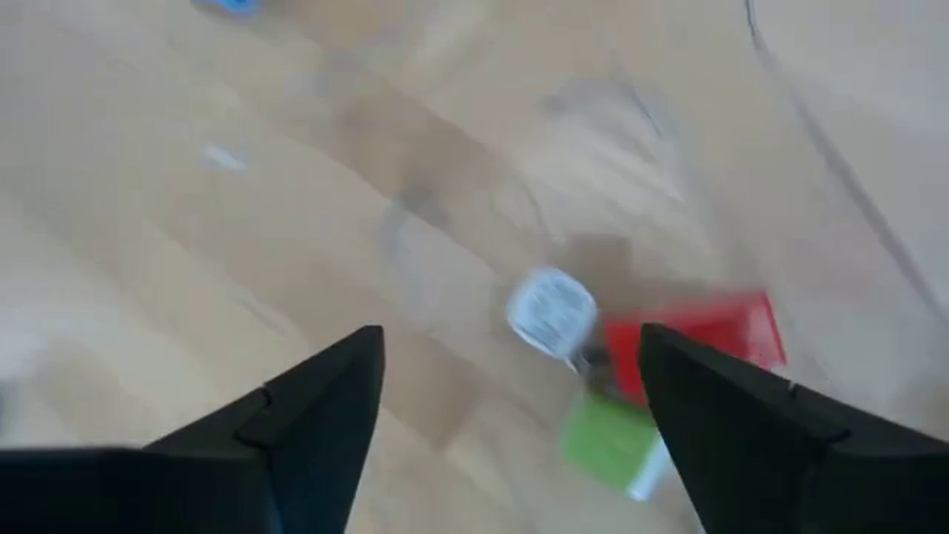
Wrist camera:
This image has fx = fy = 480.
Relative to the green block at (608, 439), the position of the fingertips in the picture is higher.
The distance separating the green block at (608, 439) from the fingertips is 99 millimeters.
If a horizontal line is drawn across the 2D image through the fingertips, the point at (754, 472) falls below it.
